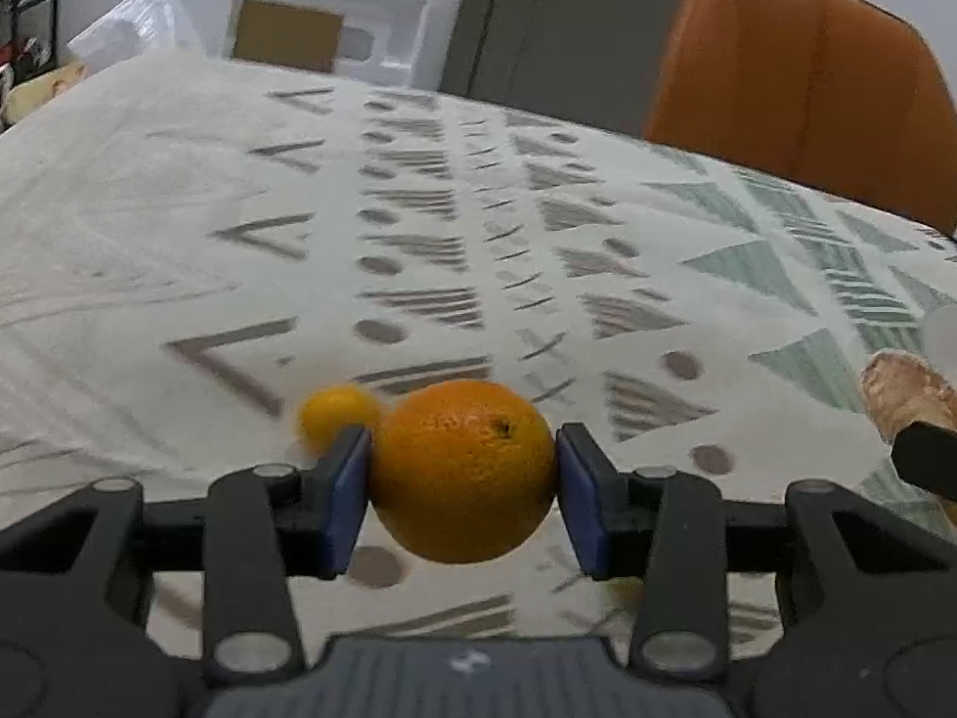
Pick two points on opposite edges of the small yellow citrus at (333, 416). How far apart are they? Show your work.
Physical span ≈ 2.6 cm
Edge pixels: (299, 432), (375, 397)
Apparent span = √((375 - 299)² + (432 - 397)²) = 84 px
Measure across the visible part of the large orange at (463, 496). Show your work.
Physical span ≈ 3.6 cm
Edge pixels: (463, 381), (463, 562)
Apparent span = 562 - 381 = 181 px
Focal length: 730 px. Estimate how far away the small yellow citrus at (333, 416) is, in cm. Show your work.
Depth = focal length × physical span / apparent span = 730 × 2.6 / 84 = 22.6 cm
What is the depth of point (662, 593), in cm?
7.1
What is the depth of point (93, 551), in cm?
7.3
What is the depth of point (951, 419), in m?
0.187
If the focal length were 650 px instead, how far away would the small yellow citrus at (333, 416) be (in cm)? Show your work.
Depth = focal length × physical span / apparent span = 650 × 2.6 / 84 = 20.1 cm
